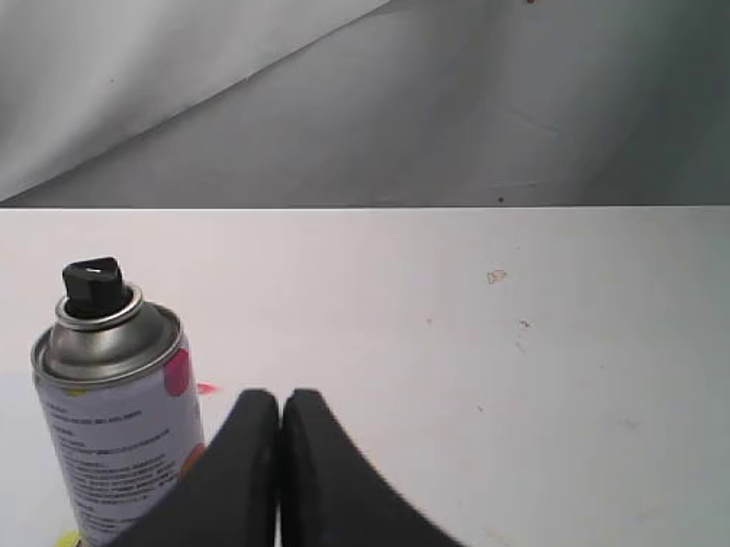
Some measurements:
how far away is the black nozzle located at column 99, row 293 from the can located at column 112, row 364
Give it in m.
0.026 m
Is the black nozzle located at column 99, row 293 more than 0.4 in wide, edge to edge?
Yep
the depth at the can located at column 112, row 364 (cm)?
25.9 cm
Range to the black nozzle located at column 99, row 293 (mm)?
261 mm
